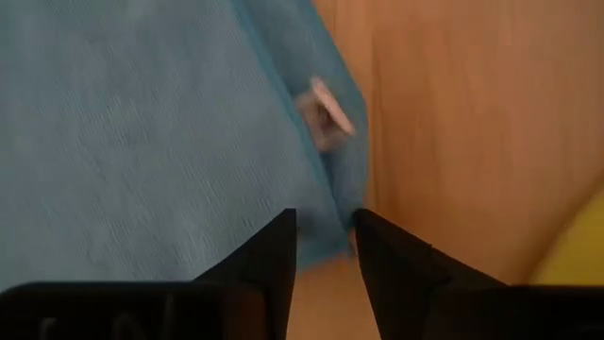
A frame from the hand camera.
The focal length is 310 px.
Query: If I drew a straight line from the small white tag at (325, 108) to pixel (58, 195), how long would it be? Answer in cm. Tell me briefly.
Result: The real-world distance between the small white tag at (325, 108) and pixel (58, 195) is approximately 11.5cm.
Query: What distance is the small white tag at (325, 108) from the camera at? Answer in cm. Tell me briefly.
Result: The camera is separated from the small white tag at (325, 108) by 11.3cm.
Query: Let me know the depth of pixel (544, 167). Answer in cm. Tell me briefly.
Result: In camera coordinates, pixel (544, 167) has a depth of 11.0cm.
